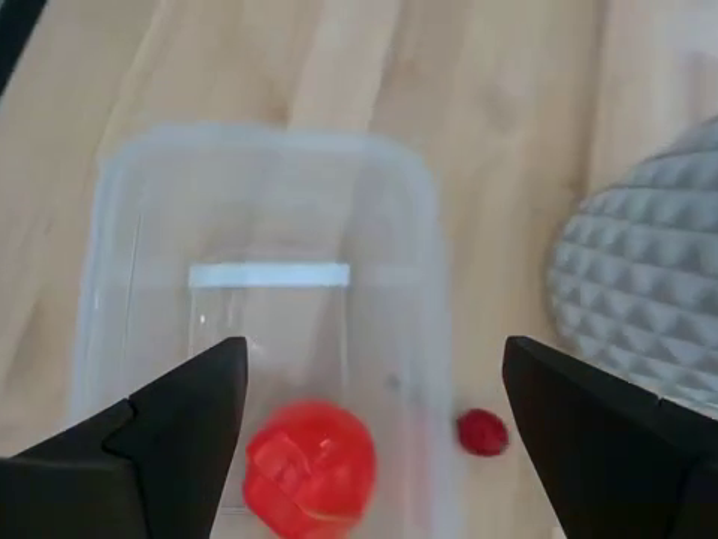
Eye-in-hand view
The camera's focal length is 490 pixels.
The range from the camera to the patterned white pot at pixel (685,285) is 19 centimetres.
From the viewpoint of this photo, the tub at pixel (261,285) is 25 centimetres away.
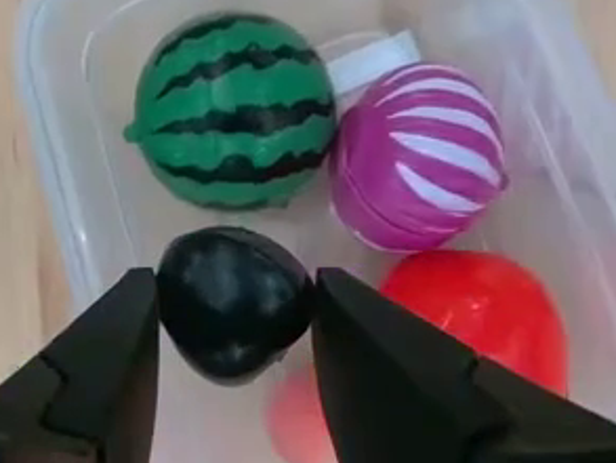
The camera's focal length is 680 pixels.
The range from the camera to the green striped ball at pixel (236,112) is 18 centimetres.
From the viewpoint of this photo, the surface at (505,264) is 20 centimetres away.
